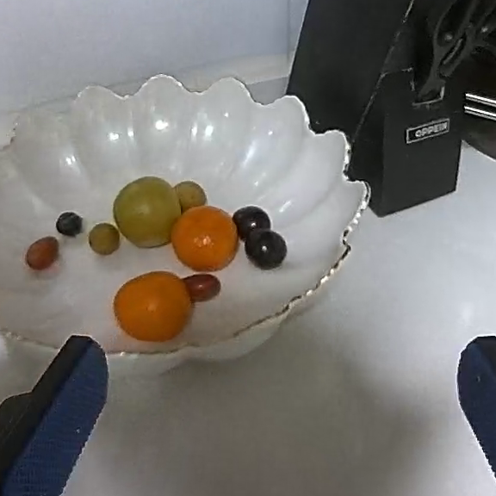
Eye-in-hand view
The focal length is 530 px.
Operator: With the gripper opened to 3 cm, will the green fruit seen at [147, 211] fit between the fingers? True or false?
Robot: false
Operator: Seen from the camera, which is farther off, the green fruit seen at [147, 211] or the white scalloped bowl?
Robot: the white scalloped bowl
